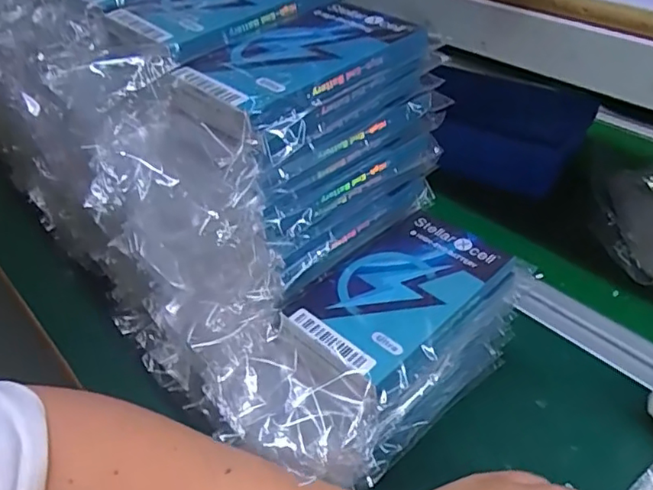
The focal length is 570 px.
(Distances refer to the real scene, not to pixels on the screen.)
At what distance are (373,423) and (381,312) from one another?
6.2 centimetres

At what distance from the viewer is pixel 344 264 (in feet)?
1.187

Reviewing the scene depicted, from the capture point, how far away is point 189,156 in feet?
0.990

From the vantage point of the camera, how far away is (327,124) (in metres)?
0.305

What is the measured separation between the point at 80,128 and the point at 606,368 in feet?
1.255

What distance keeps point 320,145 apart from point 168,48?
0.097 meters

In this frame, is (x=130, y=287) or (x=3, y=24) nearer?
(x=3, y=24)

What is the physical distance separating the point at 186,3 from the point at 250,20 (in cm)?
4.6

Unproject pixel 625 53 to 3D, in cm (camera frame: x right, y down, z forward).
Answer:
(18.5, -11.9, 34.8)

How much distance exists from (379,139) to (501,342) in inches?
6.66

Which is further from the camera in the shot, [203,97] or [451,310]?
[451,310]

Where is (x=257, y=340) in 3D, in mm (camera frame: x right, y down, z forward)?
(-40, 56, 336)

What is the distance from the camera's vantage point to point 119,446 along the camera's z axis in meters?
0.287

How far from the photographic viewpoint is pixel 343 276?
13.88 inches

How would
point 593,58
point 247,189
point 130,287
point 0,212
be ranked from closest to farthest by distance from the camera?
point 247,189, point 593,58, point 130,287, point 0,212

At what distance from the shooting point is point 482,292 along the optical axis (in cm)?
34.3

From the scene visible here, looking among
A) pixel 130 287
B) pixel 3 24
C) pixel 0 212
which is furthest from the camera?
pixel 0 212

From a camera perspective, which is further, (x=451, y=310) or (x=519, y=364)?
(x=519, y=364)

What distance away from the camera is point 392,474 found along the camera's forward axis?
1.163 ft

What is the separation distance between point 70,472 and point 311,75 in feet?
0.740

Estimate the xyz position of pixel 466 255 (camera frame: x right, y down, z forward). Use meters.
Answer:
(0.090, 0.007, 0.363)

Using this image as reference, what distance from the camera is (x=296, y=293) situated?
340 millimetres

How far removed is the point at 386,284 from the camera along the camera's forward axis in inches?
13.52
